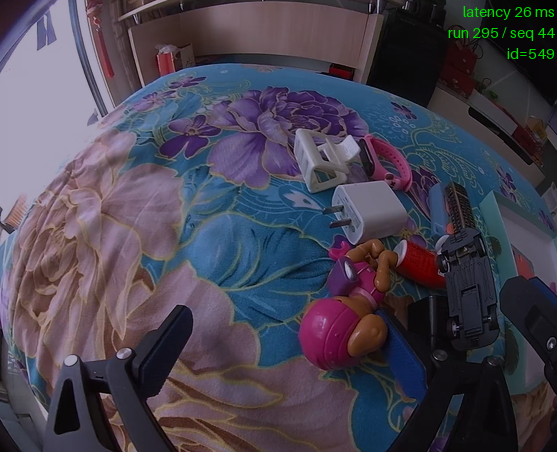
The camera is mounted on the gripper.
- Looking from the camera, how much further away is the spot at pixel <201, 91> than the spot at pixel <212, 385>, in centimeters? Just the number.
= 18.0
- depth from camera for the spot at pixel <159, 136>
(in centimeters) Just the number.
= 20.1
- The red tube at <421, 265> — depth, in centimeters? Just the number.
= 12.5
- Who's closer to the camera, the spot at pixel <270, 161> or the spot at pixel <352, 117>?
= spot at pixel <270, 161>
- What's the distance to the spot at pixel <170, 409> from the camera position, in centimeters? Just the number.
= 8.4
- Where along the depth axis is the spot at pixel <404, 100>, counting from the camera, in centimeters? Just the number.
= 29.9
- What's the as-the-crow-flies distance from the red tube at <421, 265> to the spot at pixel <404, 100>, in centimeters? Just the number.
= 33.3
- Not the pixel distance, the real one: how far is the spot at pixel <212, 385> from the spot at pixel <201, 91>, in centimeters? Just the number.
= 35.7
